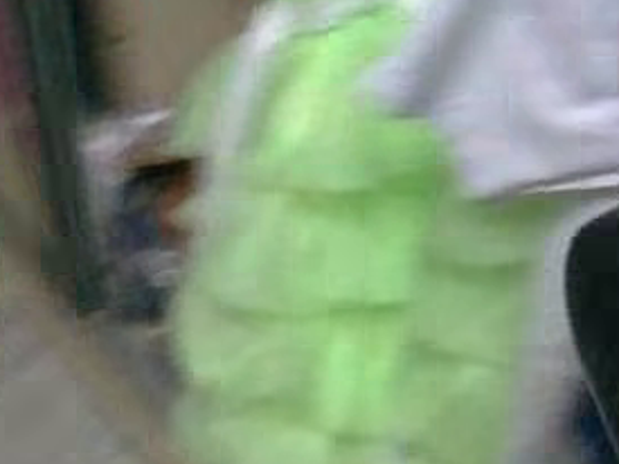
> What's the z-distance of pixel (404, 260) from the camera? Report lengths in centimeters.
65
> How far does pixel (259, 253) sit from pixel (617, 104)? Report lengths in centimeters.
33
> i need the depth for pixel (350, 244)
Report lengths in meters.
0.67
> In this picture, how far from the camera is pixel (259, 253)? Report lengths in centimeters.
71
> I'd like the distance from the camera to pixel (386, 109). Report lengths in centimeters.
51
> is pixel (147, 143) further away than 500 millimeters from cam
yes
